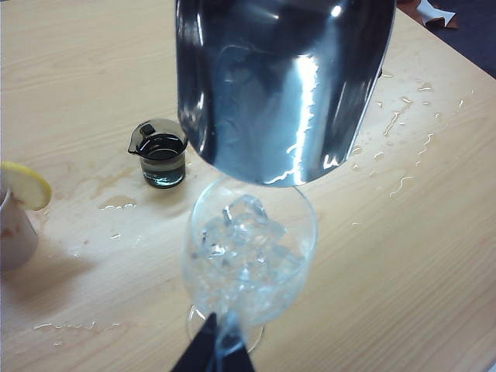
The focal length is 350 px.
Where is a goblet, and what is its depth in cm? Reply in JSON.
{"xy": [311, 225], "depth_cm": 41.2}
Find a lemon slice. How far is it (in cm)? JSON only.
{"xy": [27, 184], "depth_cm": 29.2}
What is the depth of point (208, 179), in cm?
43.1
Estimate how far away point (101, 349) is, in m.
0.313
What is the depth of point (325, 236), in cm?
40.6
